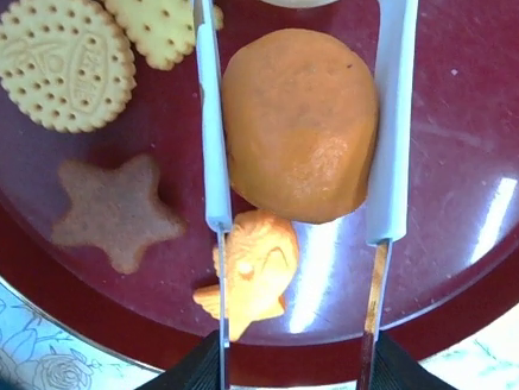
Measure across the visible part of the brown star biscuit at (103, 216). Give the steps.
Real size: about 4.3 cm
Opposite edges: (58, 220), (172, 211)
Size in the image = sqrt((172 - 58)^2 + (220 - 211)^2) = 114 px
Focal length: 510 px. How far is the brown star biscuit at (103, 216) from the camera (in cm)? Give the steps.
Distance from the camera = focal length * real size / size in the image = 510 * 4.3 / 114 = 19.2 cm
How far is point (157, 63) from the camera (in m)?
0.188
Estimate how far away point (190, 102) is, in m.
0.203
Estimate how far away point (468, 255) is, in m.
0.248
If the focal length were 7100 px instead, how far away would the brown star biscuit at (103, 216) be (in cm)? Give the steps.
Distance from the camera = focal length * real size / size in the image = 7100 * 4.3 / 114 = 267.8 cm
